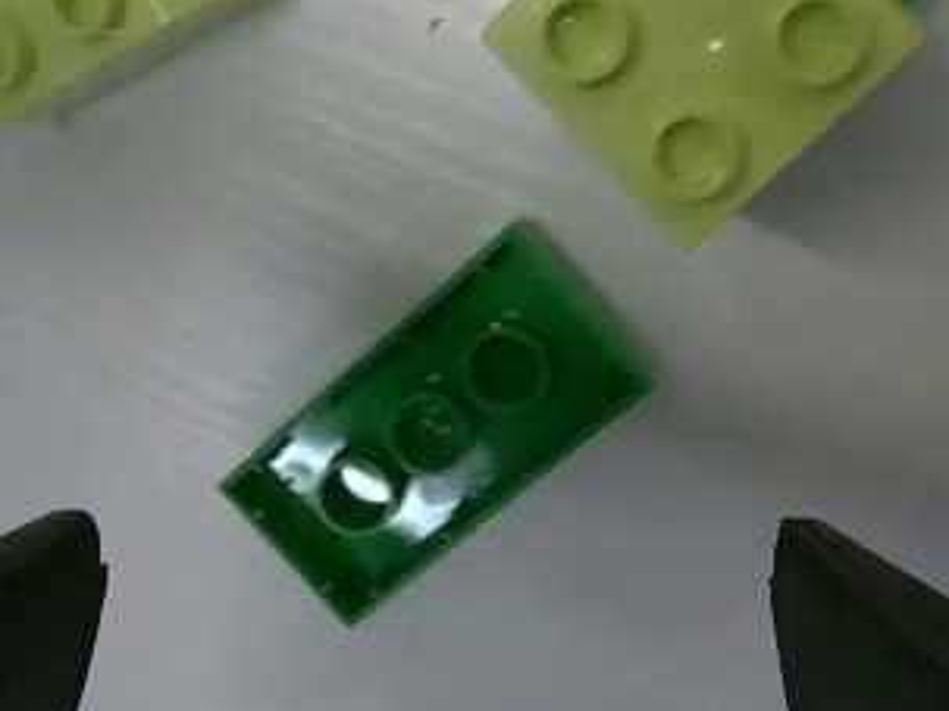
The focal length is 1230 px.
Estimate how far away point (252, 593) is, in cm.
21.2
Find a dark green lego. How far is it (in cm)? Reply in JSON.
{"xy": [508, 368], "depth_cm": 18.4}
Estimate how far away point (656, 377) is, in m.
0.189
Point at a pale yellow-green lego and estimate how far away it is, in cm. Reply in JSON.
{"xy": [706, 29], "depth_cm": 12.0}
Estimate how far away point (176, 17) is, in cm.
16.9
